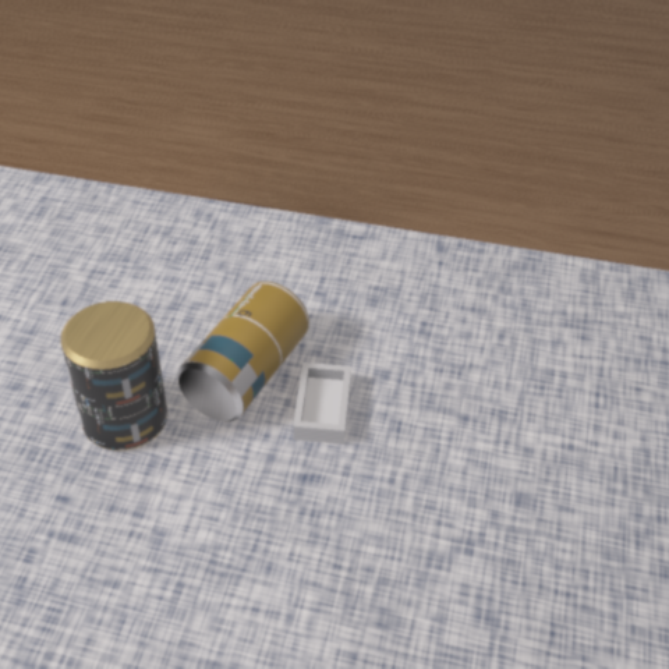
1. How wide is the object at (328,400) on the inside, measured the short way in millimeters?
32
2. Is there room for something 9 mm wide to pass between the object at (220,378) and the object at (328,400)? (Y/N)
Y
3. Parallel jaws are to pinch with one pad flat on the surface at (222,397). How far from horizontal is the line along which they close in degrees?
0
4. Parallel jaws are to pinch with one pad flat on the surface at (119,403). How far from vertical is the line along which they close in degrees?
90
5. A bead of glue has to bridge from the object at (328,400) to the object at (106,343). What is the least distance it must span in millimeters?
110
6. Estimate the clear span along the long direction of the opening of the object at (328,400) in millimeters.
61
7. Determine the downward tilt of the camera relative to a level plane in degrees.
45
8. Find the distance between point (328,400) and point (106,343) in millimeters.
205
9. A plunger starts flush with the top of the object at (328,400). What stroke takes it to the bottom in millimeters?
13
